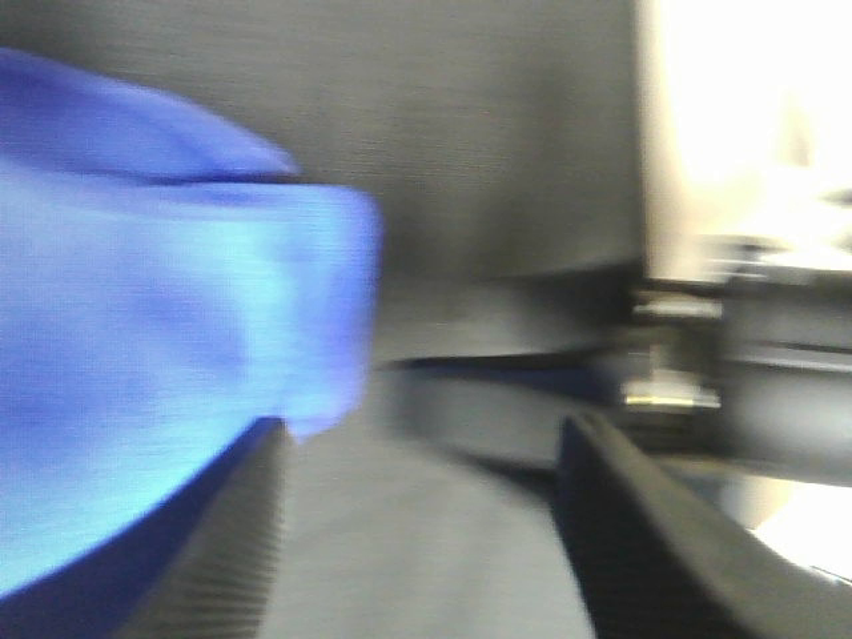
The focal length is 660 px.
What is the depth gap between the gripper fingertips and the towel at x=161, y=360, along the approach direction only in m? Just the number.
0.068

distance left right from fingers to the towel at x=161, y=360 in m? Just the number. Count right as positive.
-0.074

